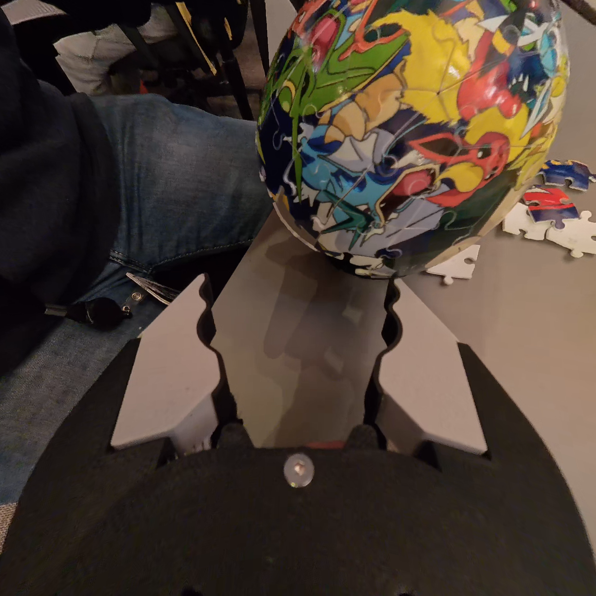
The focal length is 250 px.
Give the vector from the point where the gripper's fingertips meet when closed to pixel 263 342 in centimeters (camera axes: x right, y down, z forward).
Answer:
(-2.4, 4.6, 1.9)

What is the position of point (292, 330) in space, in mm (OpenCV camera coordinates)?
(-4, 22, 172)

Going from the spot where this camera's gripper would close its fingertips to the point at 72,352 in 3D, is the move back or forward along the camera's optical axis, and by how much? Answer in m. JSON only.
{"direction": "forward", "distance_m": 0.080}

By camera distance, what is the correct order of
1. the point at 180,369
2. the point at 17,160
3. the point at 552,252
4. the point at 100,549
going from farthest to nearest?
the point at 17,160, the point at 552,252, the point at 180,369, the point at 100,549

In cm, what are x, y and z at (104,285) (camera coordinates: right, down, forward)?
(-21.4, -1.4, 27.6)

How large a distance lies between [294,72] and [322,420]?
0.162 meters

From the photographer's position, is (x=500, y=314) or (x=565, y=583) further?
(x=500, y=314)

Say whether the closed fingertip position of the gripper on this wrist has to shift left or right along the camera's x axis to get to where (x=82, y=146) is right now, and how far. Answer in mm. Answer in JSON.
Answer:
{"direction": "left", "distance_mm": 222}

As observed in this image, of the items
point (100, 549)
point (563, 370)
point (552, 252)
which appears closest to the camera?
point (100, 549)

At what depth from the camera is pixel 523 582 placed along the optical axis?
0.123 ft

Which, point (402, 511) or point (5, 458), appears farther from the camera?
point (5, 458)

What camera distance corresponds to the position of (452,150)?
76 millimetres

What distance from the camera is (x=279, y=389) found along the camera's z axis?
0.516ft

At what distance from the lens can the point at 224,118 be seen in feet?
1.120

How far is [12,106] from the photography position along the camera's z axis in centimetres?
18.5

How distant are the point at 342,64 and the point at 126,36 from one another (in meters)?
1.379

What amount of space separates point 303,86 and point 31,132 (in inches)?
10.07

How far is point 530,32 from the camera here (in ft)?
0.229

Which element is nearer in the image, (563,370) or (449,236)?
(449,236)

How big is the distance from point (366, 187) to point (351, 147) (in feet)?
0.043

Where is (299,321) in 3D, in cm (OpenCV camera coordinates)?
(0.1, 1.6, 17.4)

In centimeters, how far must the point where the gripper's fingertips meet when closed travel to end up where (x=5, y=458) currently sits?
29.1

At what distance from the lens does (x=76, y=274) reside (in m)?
0.241

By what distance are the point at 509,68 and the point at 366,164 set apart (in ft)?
0.143

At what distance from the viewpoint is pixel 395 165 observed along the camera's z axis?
0.262 ft

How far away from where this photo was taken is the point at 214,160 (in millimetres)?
317

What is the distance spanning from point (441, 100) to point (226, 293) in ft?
0.536
